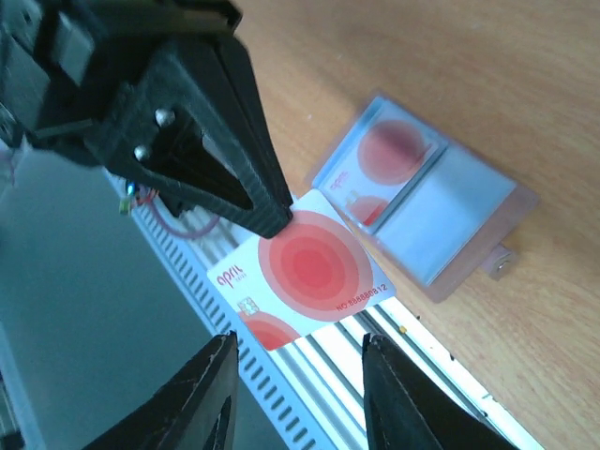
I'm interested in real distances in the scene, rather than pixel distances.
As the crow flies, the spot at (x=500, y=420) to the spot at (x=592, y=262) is 125mm.
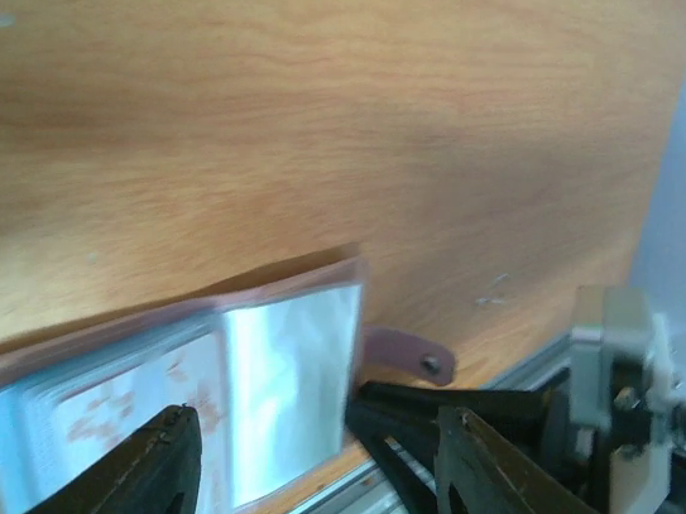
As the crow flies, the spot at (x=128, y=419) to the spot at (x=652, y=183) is 618mm.
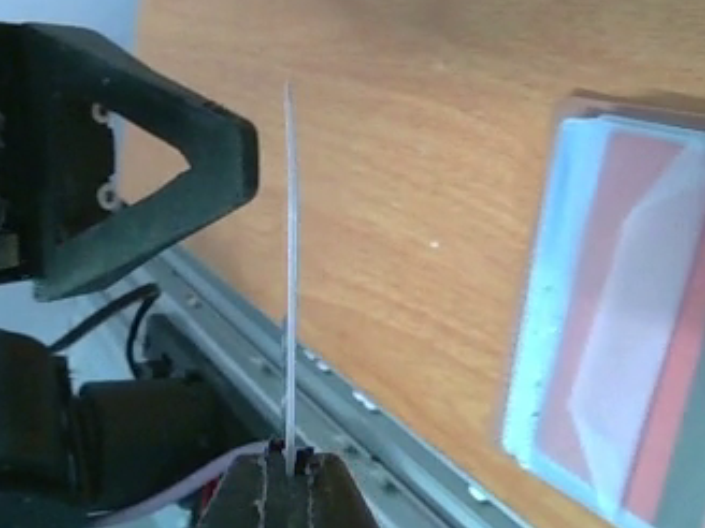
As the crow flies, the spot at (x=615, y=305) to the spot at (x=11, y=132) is 148mm.
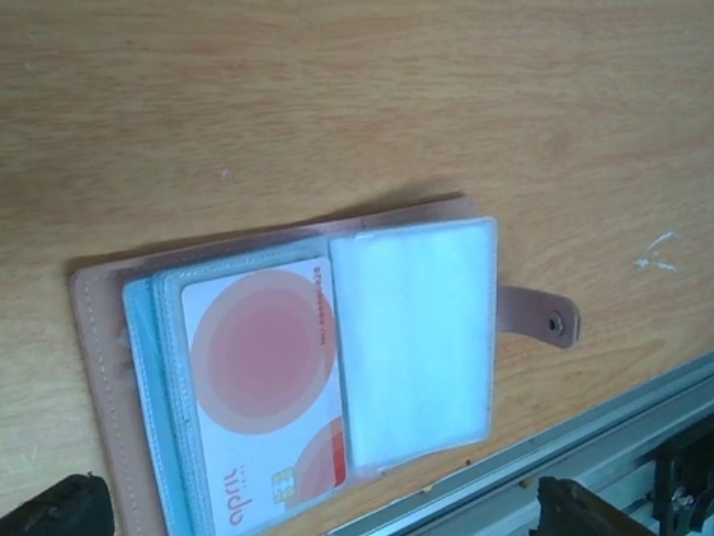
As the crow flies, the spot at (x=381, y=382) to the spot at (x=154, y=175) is 110mm.
